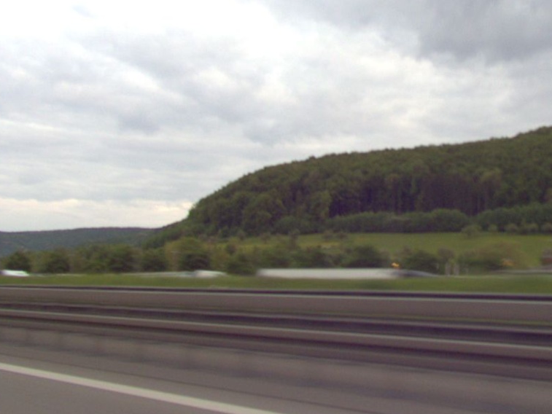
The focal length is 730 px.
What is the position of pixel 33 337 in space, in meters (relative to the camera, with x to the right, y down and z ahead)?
(-5.24, 2.79, 16.41)

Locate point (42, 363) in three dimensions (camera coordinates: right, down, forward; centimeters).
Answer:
(-365, 242, 1183)

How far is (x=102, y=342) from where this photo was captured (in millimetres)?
14709

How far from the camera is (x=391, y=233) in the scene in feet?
151

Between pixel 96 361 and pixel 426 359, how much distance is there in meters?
6.27

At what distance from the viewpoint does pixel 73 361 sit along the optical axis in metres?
11.8

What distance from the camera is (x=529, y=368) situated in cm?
651

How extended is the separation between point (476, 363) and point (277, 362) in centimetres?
469

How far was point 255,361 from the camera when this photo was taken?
11200 millimetres

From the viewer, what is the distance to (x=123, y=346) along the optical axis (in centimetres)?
1271

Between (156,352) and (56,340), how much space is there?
361 centimetres

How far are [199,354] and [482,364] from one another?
20.9 ft

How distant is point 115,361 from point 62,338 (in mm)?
4467

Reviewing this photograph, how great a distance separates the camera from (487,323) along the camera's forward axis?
9663 mm

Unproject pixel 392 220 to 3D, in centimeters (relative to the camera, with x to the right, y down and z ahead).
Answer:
(757, 85, 4624)

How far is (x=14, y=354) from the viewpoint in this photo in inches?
518

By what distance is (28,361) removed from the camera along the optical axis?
470 inches
